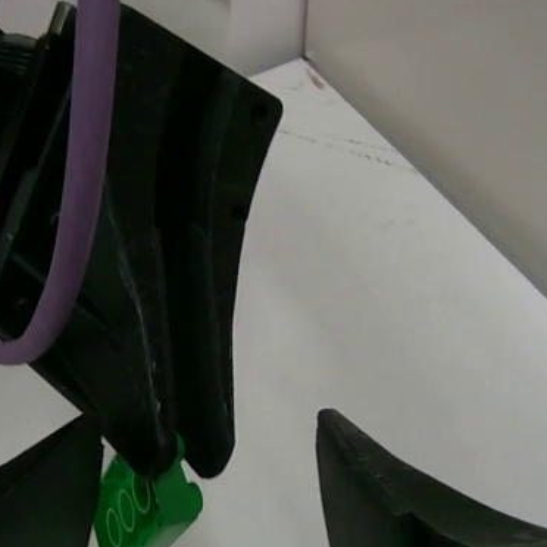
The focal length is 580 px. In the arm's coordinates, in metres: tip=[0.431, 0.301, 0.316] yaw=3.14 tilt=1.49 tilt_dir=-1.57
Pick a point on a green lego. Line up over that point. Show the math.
Green lego: pixel (143, 515)
Where the gripper would land: (214, 447)
Error right in the image ≈ -0.021 m
Error up in the image ≈ -0.015 m
Image right, in the arm's axes = (cos(yaw), sin(yaw)) = (cos(3.14), sin(3.14)) = (-1.000, 0.002)
Image up, in the arm's axes = (-sin(yaw), cos(yaw)) = (-0.002, -1.000)
Move = error right × image right + error up × image up = -0.021 × (-1.000, 0.002) + (-0.015) × (-0.002, -1.000) = (0.021, 0.015) m
New position = tip + move = (0.431, 0.301) + (0.021, 0.015) = (0.452, 0.316) m
Length of the move = √(0.021² + 0.015²) = 0.026 m
Lined up before the move (within 0.02 m)? 0.026 ≥ 0.02, so no
